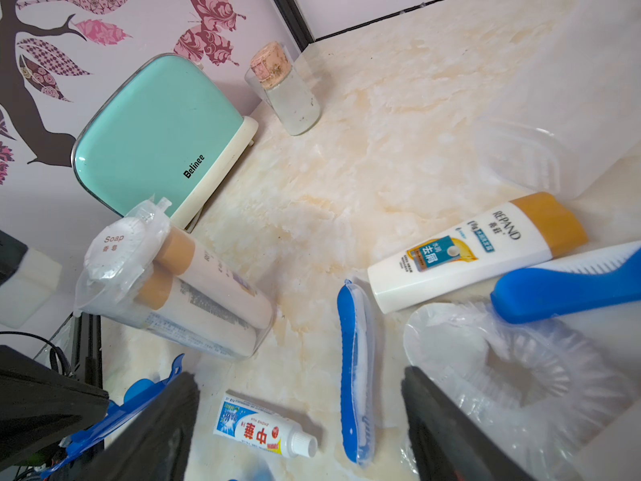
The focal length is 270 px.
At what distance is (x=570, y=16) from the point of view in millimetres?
271

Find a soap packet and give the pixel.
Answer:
(119, 253)

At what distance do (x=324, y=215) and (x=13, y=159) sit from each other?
565 millimetres

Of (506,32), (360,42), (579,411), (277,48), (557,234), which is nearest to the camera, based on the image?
(579,411)

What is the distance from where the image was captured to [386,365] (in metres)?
0.191

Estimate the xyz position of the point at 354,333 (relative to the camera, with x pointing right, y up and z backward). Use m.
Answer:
(0.023, -0.061, -0.196)

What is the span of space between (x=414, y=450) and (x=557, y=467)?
0.084 m

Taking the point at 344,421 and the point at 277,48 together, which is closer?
the point at 344,421

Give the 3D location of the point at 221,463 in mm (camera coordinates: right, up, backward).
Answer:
(-79, -164, -213)

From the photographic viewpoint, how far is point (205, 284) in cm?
20.1

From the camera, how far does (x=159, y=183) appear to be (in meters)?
0.404

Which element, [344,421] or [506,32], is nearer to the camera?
[344,421]

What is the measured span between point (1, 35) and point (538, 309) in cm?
73.6

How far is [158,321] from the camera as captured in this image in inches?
7.16

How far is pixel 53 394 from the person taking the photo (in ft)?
0.559

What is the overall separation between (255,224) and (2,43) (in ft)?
1.626

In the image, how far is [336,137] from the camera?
369 mm

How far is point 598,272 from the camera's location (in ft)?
0.507
